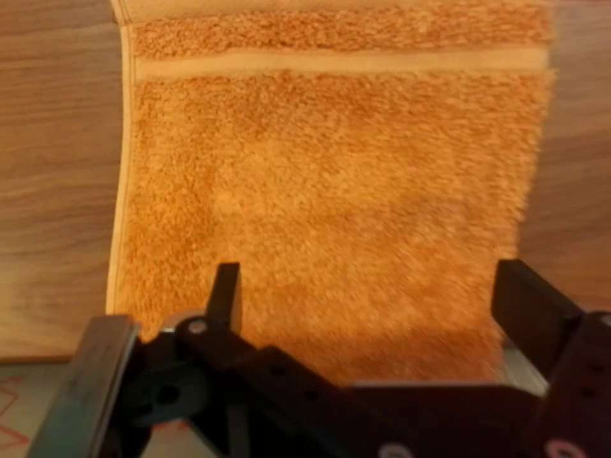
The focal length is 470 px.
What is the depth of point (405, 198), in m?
0.214
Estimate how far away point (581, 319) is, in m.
0.122
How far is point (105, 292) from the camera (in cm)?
23.2
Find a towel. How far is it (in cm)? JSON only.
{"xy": [335, 116], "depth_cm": 21.4}
